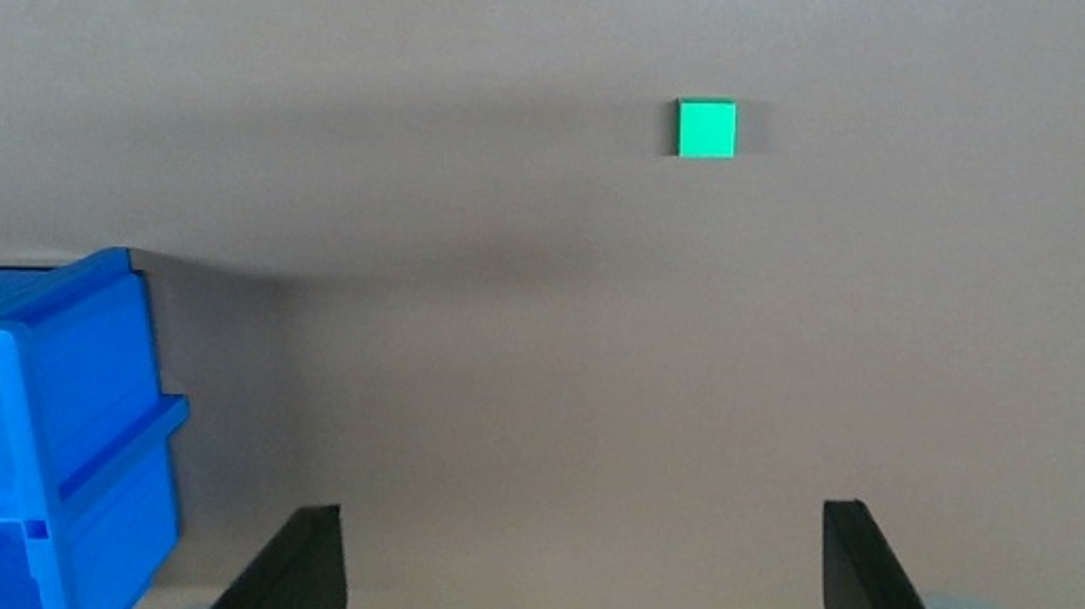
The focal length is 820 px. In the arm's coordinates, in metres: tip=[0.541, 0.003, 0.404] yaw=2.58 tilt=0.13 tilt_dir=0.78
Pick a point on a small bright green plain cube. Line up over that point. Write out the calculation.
Small bright green plain cube: pixel (706, 133)
Spot straight below the gripper: (635, 162)
Offset right in the image: about 0.047 m
Offset up in the image: about 0.023 m
Image right, in the arm's axes = (cos(yaw), sin(yaw)) = (cos(2.58), sin(2.58)) = (-0.846, 0.533)
Image up, in the arm's axes = (-sin(yaw), cos(yaw)) = (-0.533, -0.846)
Move = offset right * image right + offset up * image up = 0.047 * (-0.846, 0.533) + 0.023 * (-0.533, -0.846) = (-0.052, 0.006) m
Target = tip + move = (0.541, 0.003) + (-0.052, 0.006) = (0.489, 0.009) m
Distance to move = sqrt((-0.052)^2 + 0.006^2) = 0.052 m
Lined up before the move (within 0.02 m)? 0.052 >= 0.02, so no
